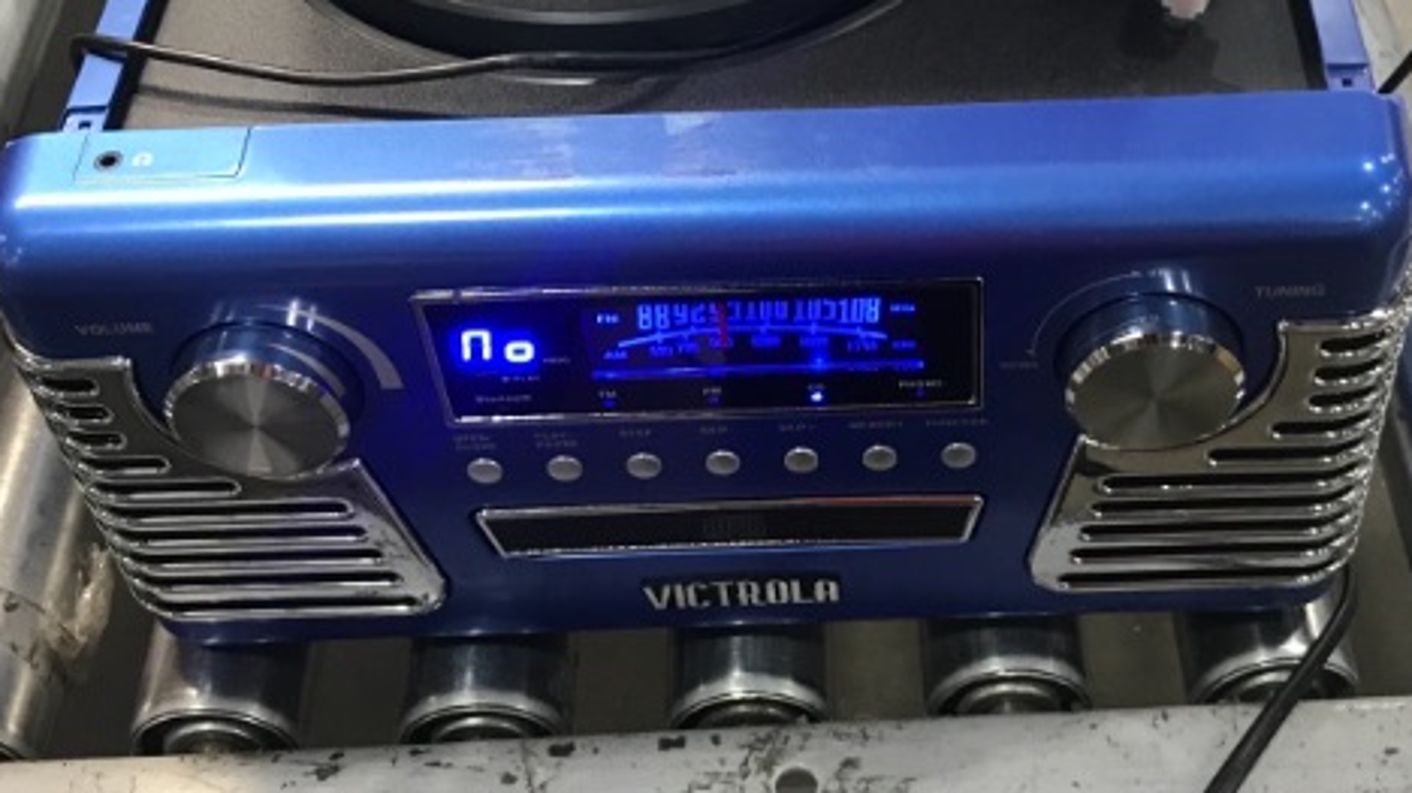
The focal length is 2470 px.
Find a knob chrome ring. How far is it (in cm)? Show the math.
Location: (279, 381)
Edge pixels: (164, 405), (348, 417)
Span in the image = √((348 − 164)² + (417 − 405)²) = 184 px
True span ≈ 4.2 cm
Distance = focal length × true span / span in the image = 2470 × 4.2 / 184 = 56.4 cm
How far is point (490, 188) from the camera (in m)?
0.553
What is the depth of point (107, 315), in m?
0.561
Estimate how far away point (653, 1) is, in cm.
60.4
